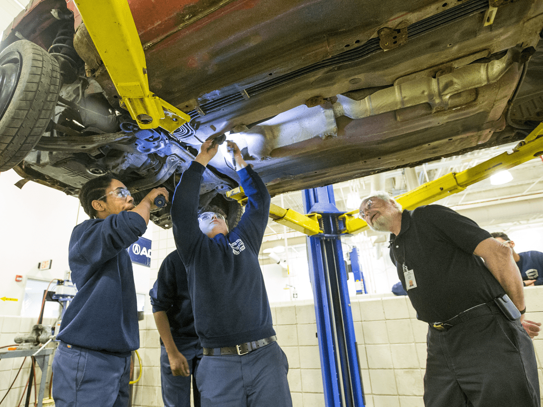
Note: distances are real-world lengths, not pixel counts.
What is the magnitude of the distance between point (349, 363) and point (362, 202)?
5.38 ft

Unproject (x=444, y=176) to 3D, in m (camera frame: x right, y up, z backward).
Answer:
(1.40, 0.22, -2.59)

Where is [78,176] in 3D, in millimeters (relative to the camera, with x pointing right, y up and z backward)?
(-1271, 178, -2042)

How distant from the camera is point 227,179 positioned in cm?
249

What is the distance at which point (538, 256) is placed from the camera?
136 inches

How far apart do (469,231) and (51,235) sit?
6811 millimetres

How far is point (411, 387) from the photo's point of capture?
3161mm

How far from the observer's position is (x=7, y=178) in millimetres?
5351

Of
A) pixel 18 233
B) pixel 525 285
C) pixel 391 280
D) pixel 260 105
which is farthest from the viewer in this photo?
pixel 391 280

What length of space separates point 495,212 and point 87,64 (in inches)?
400

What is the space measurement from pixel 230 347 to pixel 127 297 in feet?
2.03

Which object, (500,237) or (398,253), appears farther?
(500,237)

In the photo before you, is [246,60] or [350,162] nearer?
[246,60]

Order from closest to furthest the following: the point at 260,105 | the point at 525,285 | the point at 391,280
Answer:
the point at 260,105, the point at 525,285, the point at 391,280

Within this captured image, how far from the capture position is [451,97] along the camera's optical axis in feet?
5.57

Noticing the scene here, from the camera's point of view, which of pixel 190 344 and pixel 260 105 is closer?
pixel 260 105

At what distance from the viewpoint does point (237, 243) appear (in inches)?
66.8

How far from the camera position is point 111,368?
1.44m

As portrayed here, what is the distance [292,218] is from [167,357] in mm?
1487

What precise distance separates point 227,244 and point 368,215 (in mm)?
1154

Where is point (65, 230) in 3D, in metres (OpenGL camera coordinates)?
(-4.16, -0.54, -6.27)

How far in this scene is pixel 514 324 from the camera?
161 cm

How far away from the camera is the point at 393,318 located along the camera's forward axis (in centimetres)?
337
